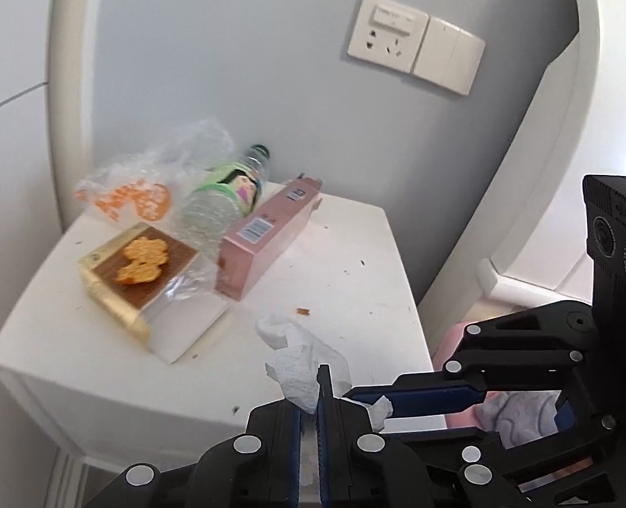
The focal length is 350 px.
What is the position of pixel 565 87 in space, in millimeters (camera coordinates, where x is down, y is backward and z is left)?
(-200, -283, -283)

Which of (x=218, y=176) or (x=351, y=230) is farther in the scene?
(x=351, y=230)

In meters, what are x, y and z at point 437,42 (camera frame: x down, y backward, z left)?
(-0.262, -0.347, -0.149)

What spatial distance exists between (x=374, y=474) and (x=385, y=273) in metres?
0.310

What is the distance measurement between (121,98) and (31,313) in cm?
28.8

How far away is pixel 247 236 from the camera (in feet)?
0.883

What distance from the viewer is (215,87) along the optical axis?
374mm

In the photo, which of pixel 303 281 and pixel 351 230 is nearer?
pixel 303 281

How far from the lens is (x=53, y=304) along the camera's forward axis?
0.763 feet

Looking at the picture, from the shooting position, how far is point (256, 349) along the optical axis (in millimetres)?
258

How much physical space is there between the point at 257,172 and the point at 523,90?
1.237ft

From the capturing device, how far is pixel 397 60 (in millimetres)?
363

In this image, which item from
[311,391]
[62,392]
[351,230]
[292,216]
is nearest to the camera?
[311,391]

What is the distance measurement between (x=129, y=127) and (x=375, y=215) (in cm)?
34.6

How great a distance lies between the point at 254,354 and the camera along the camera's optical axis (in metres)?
0.254

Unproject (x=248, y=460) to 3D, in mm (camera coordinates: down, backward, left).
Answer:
(46, -67, 15)

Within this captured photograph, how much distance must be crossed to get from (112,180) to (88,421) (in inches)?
9.55

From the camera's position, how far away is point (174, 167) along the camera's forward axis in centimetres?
34.8

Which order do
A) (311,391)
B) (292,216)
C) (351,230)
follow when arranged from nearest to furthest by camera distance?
(311,391) < (292,216) < (351,230)

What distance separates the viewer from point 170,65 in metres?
0.352

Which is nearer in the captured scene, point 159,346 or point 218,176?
point 159,346

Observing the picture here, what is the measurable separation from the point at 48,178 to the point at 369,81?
449 millimetres

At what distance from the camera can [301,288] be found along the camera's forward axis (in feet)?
1.054
